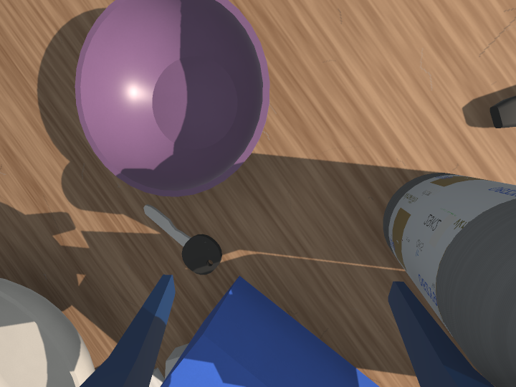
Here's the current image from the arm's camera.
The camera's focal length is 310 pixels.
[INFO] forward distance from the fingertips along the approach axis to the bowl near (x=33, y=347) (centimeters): 5
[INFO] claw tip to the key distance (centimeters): 8
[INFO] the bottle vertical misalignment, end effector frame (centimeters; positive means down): -4
